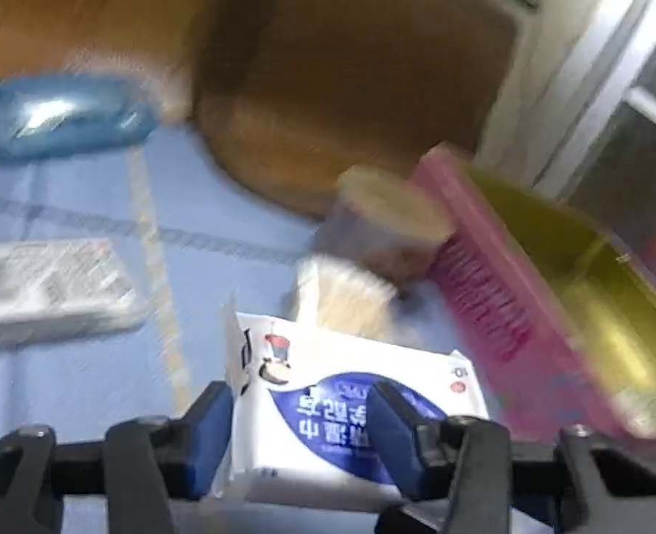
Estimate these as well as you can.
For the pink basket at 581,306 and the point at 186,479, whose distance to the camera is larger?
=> The pink basket at 581,306 is the farther one.
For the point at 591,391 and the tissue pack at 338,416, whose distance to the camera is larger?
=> The point at 591,391 is the farther one.
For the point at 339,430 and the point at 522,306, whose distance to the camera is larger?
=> The point at 522,306 is the farther one.
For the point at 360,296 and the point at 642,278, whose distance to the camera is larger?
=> The point at 642,278 is the farther one.
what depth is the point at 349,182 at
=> It's about 36.1 centimetres away.
